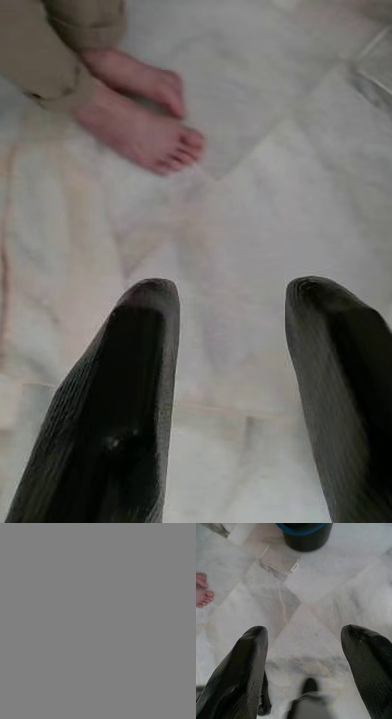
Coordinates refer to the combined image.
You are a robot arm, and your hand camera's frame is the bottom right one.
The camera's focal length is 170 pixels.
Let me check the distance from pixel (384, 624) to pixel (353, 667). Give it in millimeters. Approximately 679 millimeters
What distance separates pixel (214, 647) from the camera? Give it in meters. Approximately 0.73 meters
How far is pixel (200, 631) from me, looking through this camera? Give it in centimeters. Approximately 76 centimeters
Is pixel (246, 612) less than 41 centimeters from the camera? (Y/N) N
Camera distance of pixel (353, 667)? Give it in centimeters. Approximately 9 centimeters
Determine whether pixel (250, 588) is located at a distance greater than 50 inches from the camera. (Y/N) N
